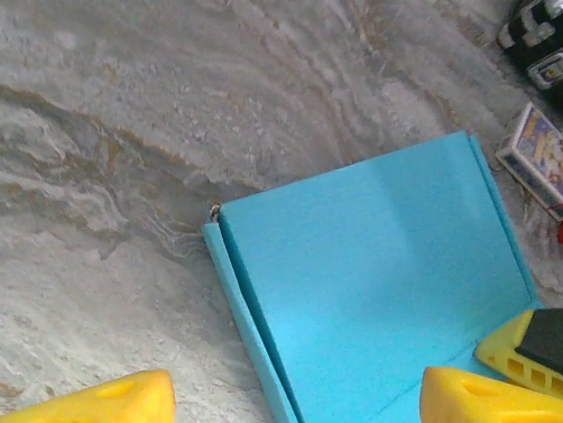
[INFO] direct distance the box near (295, 406)–the spot at (64, 129): 179 millimetres
[INFO] real distance the spot at (232, 66) to the card pack near (547, 159): 271 millimetres
[INFO] the card pack near (547, 159) z-depth: 362 millimetres
[INFO] true distance the spot at (135, 397) to the spot at (313, 71): 262 millimetres
[INFO] camera-to-box near (295, 406) distance: 212 millimetres
[INFO] the spot at (135, 397) distance to camera: 75 millimetres
